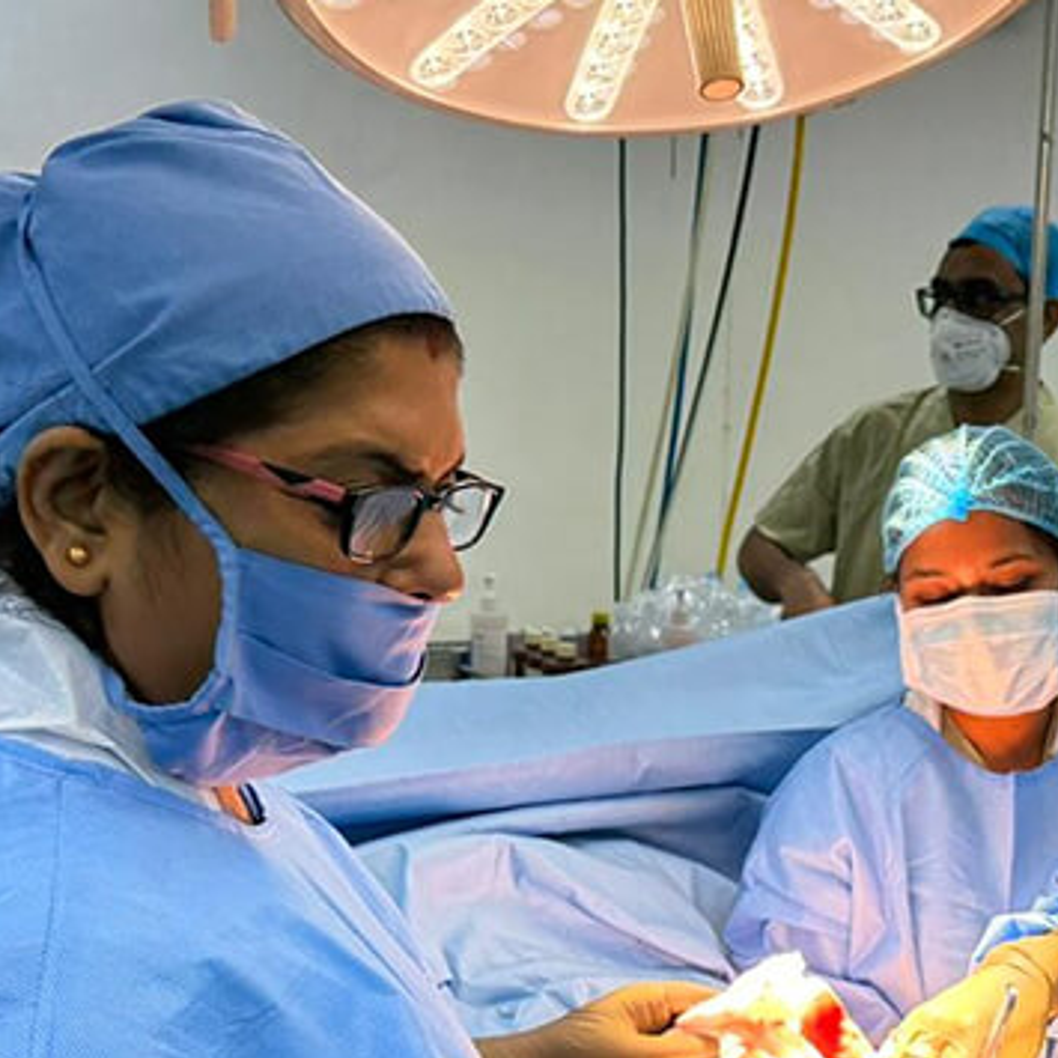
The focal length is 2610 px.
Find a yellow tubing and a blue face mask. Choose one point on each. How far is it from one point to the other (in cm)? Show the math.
Yellow tubing: pixel (770, 344), depth ≈ 328.5 cm
Blue face mask: pixel (269, 636), depth ≈ 108.0 cm
Offset across the image ≈ 49.6 cm
Depth offset = 328.5 − 108.0 = 220.5 cm
Distance = √(offset across the image² + depth offset²) = √(49.6² + 220.5²) = 226.0 cm
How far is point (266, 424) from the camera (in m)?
1.061
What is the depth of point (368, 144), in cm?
291.8
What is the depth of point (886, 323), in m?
3.266
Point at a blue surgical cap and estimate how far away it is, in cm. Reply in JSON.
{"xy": [120, 287], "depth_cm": 104.2}
